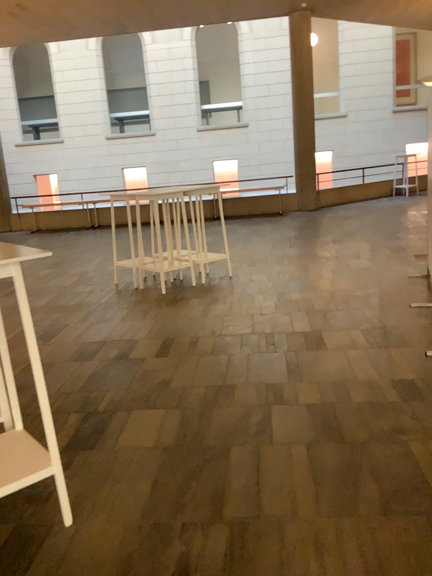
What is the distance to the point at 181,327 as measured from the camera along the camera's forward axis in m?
4.95

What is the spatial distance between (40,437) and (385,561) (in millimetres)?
1691

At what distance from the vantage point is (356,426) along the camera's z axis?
9.74ft

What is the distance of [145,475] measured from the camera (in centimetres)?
265

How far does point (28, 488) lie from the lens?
104 inches

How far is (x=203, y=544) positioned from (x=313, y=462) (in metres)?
0.74

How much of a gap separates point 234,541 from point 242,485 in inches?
14.6

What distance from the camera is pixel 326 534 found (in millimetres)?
2159

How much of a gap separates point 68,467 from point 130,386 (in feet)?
3.36

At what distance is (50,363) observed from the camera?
4278 millimetres

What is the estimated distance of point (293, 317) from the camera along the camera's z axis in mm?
4978

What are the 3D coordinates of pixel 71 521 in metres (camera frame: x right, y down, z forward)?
(-0.62, 1.00, 2.34)

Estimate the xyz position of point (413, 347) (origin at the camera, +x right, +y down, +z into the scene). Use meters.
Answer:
(1.45, 0.44, 4.01)

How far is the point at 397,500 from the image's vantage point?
7.65 feet

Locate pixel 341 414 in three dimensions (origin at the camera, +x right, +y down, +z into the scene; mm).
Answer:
(717, 720, 3124)

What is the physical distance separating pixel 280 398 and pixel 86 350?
1.87 meters

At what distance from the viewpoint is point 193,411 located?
3292 mm
